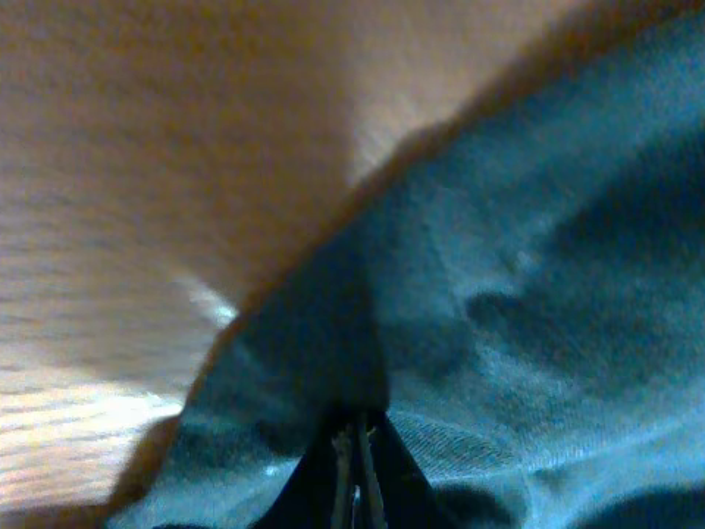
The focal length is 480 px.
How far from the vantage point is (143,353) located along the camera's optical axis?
7.6 cm

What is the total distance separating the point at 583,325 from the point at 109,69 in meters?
0.086

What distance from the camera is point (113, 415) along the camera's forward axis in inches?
3.21

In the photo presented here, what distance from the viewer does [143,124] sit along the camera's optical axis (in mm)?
58

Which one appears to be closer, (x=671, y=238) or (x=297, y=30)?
(x=297, y=30)

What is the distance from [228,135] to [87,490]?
7.4 cm

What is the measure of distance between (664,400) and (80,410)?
0.113 m

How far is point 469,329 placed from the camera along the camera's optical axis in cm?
8.6

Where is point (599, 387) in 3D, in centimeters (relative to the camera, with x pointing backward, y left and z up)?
(-9.5, -5.0, -2.5)

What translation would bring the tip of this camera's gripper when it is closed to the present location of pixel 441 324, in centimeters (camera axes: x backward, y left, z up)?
(1.1, -1.6, 2.3)

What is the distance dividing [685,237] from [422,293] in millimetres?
50

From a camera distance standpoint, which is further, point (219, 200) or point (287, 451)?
point (287, 451)

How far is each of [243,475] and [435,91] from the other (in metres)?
0.076

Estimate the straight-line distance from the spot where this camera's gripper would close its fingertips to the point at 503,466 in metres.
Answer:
0.036

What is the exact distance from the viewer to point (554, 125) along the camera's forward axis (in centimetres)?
7.1

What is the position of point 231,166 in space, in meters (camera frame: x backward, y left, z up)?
(-0.064, 0.016, 0.013)

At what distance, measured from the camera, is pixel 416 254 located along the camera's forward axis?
0.077 meters

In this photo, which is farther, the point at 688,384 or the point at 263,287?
the point at 688,384

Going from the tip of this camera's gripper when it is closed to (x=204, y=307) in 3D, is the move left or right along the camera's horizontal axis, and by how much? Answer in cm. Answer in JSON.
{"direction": "left", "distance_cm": 2.3}

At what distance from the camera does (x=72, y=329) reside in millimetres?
71

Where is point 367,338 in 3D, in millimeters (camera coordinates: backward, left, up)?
(-83, -3, -13)

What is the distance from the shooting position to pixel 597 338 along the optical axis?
0.297ft

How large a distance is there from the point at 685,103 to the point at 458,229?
0.040m

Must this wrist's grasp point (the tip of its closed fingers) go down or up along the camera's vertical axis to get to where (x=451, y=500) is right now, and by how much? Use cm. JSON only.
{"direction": "down", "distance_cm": 2.3}

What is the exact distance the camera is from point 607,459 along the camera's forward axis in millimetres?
122
